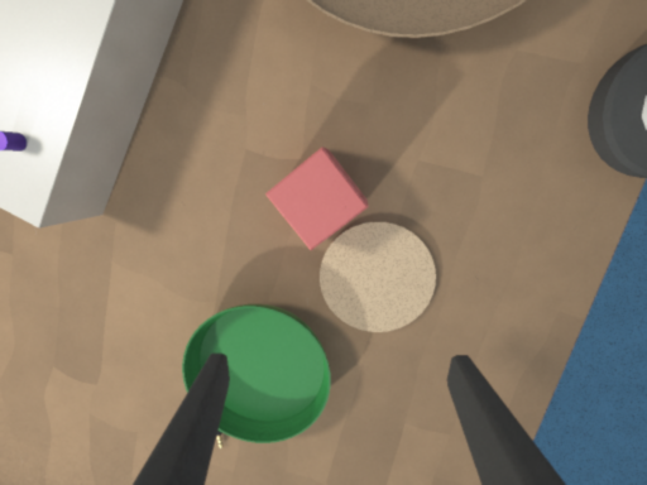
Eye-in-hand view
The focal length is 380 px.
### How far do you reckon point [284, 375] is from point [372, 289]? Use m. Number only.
0.105

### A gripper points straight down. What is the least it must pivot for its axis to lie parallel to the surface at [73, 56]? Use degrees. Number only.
90

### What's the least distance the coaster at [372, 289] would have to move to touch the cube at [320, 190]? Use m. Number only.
0.009

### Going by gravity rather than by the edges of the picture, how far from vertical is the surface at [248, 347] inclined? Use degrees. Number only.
90

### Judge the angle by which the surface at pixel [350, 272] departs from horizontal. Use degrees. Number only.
0

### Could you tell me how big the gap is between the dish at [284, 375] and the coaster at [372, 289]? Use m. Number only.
0.022

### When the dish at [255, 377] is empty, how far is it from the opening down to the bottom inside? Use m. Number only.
0.019

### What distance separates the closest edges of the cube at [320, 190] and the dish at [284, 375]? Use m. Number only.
0.060

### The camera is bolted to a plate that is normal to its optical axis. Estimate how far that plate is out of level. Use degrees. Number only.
13

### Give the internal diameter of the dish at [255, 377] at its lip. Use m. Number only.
0.117

